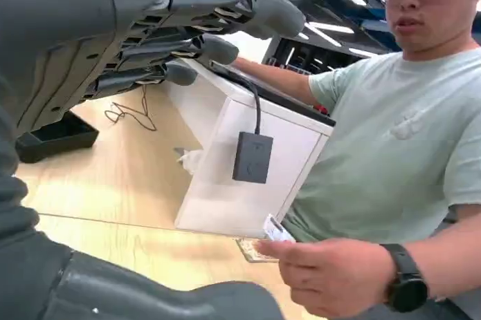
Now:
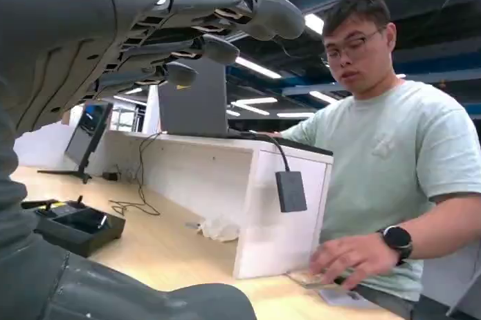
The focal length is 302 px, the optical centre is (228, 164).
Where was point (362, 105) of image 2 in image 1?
[407, 67]
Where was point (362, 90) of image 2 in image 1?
[418, 49]
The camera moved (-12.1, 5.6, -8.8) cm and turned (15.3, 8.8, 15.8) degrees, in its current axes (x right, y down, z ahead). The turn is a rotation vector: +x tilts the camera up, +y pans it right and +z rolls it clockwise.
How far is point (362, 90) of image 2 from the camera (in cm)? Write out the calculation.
Same point in image 1: (418, 49)
Lens distortion: small
Without the rotation = (418, 49) rotated by (-15.3, -8.8, -15.8) degrees = (326, 105)
Shift in x = 326 − 362 = -36 px
Pixels from centre = 326 − 228 = 98 px
Depth = (focal length × move right − pixels from centre × move ahead) / shift = (302 × (-12.1) − 98 × (-8.8)) / (-36) = (-3654.2 − (-862.4)) / (-36) = -2791.8 / (-36) = 77.6 cm
